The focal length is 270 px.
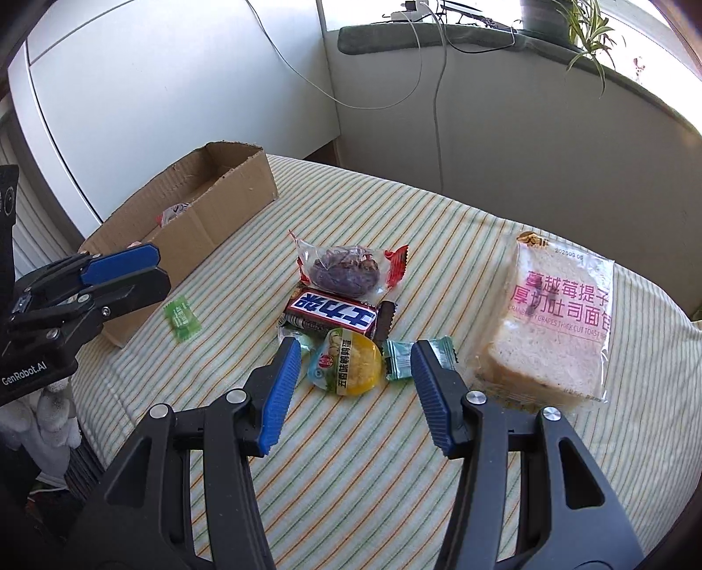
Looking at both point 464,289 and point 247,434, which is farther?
point 464,289

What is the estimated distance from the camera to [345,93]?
57.6cm

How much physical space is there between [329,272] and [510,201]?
52.4 cm

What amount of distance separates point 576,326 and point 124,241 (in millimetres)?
485

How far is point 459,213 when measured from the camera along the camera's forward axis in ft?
0.784

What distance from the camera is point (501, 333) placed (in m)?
0.134

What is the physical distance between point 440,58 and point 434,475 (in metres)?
0.616

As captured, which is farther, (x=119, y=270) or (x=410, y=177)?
(x=410, y=177)

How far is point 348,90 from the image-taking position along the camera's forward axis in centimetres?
56.4

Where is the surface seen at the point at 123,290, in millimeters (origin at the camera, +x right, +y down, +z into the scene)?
(-113, 7, 98)

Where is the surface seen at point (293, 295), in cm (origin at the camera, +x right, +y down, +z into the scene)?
(-4.1, 1.3, 18.6)

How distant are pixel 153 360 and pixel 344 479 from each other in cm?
18.3

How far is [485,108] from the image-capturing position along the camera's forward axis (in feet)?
1.332

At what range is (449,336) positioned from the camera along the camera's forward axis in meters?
0.171

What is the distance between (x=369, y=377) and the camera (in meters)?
0.153

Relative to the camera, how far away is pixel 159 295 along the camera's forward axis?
0.115 meters

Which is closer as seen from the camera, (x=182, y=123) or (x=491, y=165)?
(x=182, y=123)
